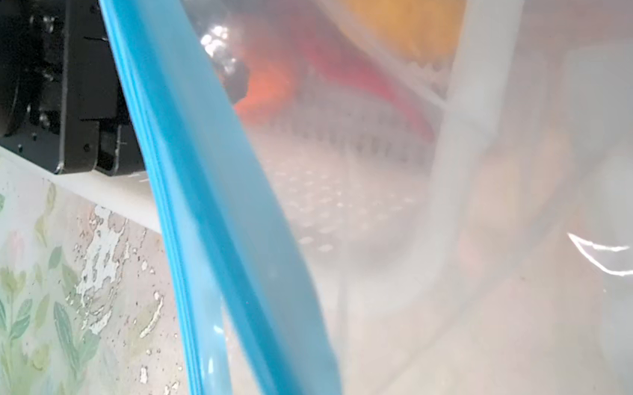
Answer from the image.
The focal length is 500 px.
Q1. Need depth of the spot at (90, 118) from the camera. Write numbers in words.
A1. seventeen centimetres

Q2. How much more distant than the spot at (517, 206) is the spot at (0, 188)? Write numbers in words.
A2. thirty centimetres

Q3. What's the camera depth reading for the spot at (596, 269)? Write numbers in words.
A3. twenty-three centimetres

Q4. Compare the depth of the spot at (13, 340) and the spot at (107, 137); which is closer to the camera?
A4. the spot at (107, 137)

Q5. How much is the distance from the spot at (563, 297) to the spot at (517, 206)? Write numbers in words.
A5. four centimetres

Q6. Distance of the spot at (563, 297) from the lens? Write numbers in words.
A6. twenty-four centimetres

